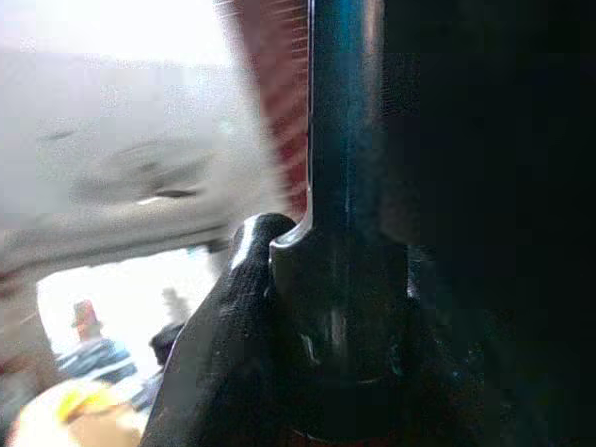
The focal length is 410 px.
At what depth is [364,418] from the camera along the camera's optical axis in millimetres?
62

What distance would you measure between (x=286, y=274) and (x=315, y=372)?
0.02 meters

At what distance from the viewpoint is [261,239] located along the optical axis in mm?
78

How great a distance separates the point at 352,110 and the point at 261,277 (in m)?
0.03

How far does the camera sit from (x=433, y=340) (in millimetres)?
58

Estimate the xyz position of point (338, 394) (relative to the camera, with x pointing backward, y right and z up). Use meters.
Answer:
(-0.062, 0.006, -0.026)

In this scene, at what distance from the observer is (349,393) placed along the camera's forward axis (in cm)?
6.2

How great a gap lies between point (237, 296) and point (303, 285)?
10 millimetres

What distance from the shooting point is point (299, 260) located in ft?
0.20

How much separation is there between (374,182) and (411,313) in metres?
0.02

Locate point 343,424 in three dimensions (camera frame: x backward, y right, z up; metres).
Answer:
(-0.063, 0.007, -0.031)

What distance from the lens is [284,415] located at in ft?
0.22

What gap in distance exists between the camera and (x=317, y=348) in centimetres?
6.2

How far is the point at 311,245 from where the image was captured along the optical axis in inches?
2.39

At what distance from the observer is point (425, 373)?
57 mm

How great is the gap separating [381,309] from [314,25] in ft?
0.14

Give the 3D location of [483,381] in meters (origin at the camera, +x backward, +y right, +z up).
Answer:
(-0.054, 0.025, -0.021)
